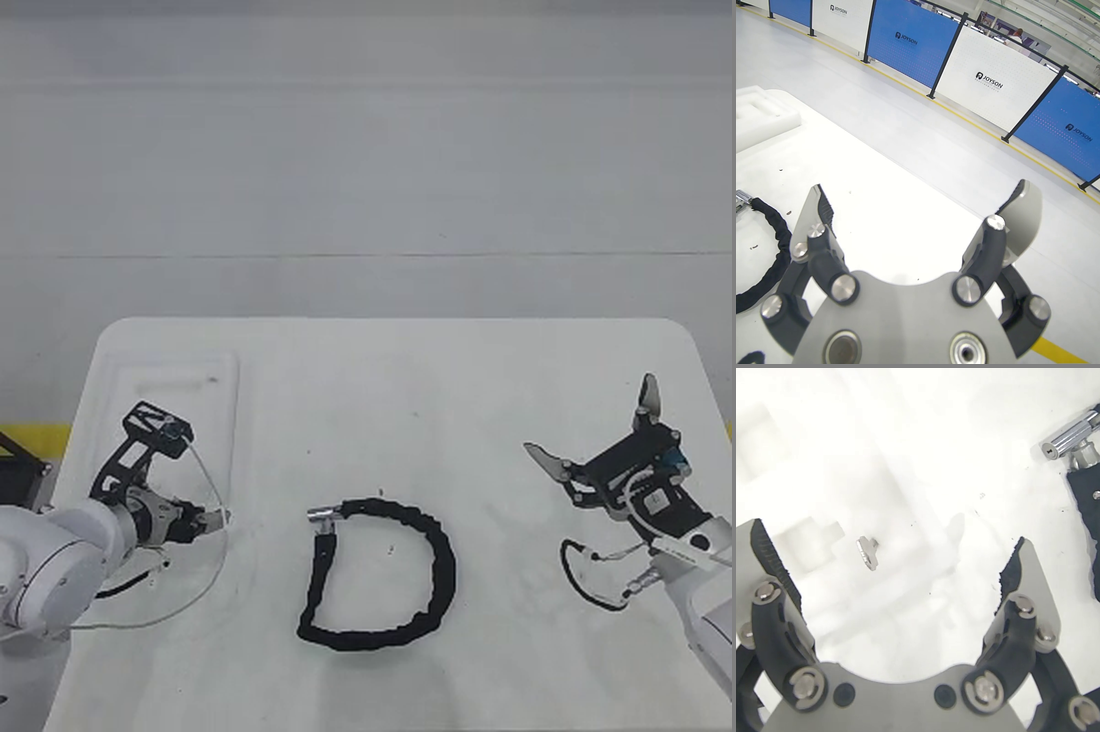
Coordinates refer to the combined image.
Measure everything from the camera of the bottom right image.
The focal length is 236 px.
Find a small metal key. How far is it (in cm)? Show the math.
Position in the image: (866, 552)
Opposite edges: (864, 536), (876, 567)
Size in pixels = sqrt((876 - 864)^2 + (567 - 536)^2) = 33 px
Real size: about 2.5 cm
Distance = focal length * real size / size in pixels = 236 * 2.5 / 33 = 17.9 cm
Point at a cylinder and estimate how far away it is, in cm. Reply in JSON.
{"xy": [1069, 439], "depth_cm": 18.7}
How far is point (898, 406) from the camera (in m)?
0.200
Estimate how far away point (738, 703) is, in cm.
6.9
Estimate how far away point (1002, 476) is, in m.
0.207
